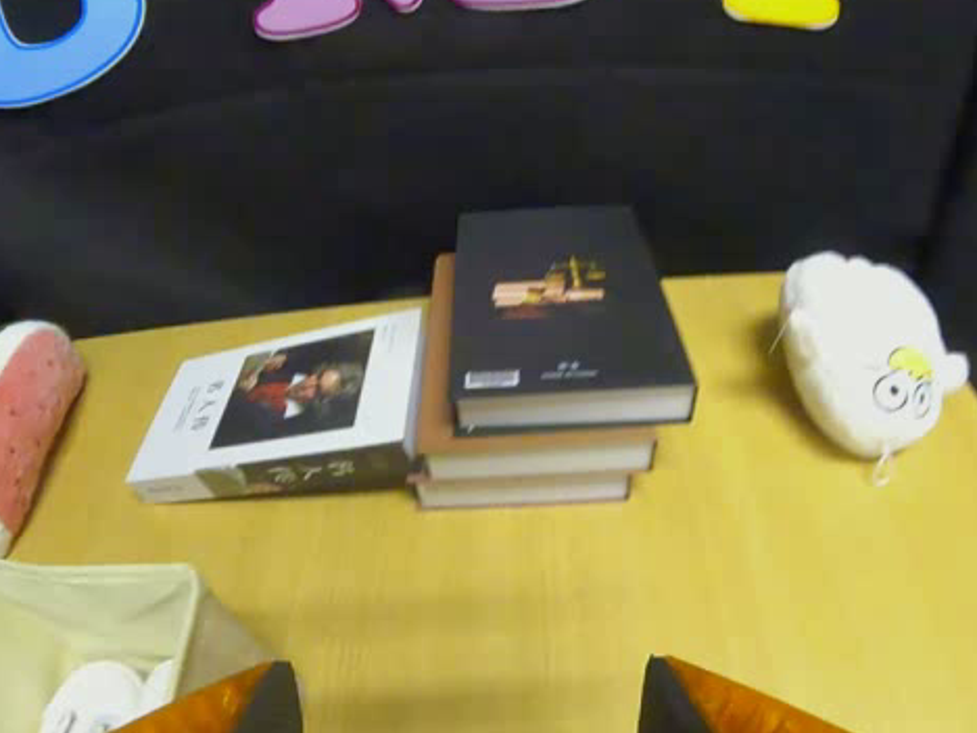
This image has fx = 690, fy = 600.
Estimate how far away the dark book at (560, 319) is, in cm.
53.4
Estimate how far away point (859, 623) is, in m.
0.402
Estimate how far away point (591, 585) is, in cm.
46.5
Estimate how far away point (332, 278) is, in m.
0.847
